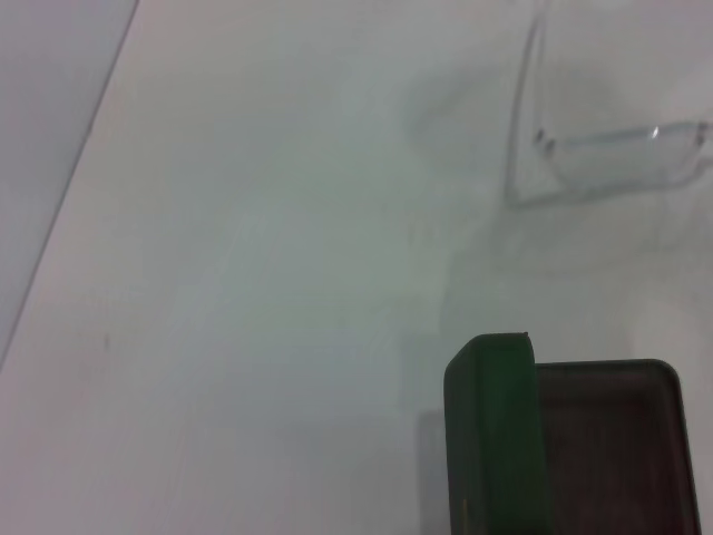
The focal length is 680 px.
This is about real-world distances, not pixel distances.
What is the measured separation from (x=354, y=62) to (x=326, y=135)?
4.9 centimetres

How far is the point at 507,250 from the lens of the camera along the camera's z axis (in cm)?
33.3

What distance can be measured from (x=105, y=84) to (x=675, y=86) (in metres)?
0.346

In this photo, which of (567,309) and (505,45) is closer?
(567,309)

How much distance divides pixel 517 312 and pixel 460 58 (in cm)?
15.2

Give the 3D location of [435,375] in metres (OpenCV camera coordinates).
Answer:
(0.041, 0.050, 0.324)

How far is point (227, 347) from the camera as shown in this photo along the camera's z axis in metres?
0.366

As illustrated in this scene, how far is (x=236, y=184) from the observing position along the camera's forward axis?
1.321 feet

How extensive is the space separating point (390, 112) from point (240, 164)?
9.5 cm

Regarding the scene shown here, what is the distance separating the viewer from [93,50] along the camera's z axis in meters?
0.443

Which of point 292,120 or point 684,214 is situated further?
point 292,120

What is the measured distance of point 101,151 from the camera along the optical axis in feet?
1.459

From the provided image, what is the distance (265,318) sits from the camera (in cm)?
36.4

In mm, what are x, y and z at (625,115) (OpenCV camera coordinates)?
(137, -77, 339)

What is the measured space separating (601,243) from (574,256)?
13 millimetres

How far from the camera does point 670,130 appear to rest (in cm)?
32.7

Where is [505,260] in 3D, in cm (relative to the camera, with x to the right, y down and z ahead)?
(7.6, -0.5, 33.2)

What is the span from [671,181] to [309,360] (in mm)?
194

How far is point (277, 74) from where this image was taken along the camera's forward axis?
41.9 centimetres

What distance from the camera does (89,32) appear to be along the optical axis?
1.437ft
